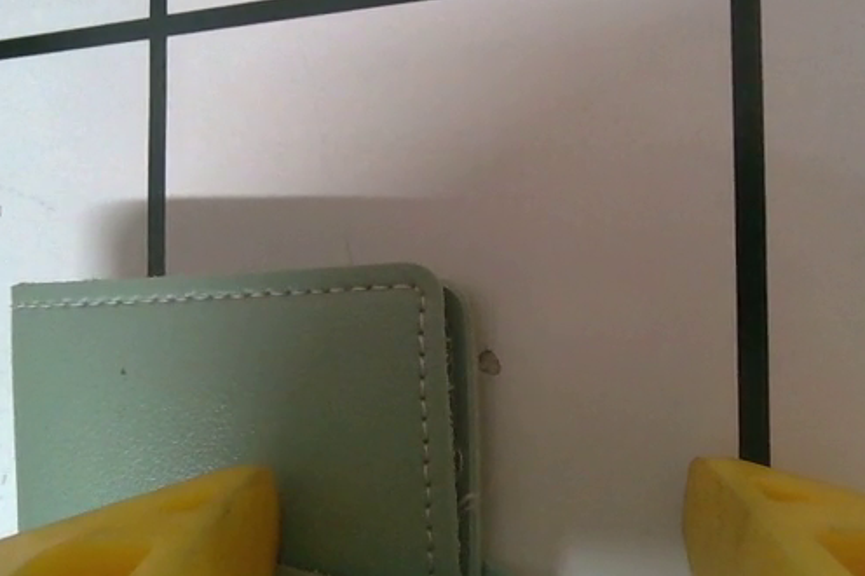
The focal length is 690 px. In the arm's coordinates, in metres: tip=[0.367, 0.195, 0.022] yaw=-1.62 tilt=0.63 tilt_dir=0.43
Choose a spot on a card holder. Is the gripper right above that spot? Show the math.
Card holder: at (238, 404)
Going straight down, the gripper lands at: (478, 499)
Gap right in the image ≈ -0.033 m
Gap up in the image ≈ 0.012 m
Image right, in the arm's axes = (cos(yaw), sin(yaw)) = (cos(-1.62), sin(-1.62)) = (-0.049, -0.999)
Image up, in the arm's axes = (-sin(yaw), cos(yaw)) = (0.999, -0.049)
Move = gap right × image right + gap up × image up = -0.033 × (-0.049, -0.999) + 0.012 × (0.999, -0.049) = (0.014, 0.032) m
Target = tip + move = (0.367, 0.195) + (0.014, 0.032) = (0.381, 0.227) m
Distance to move = √(0.014² + 0.032²) = 0.035 m
Lined up (within 0.02 m)? 0.035 ≥ 0.02, so no
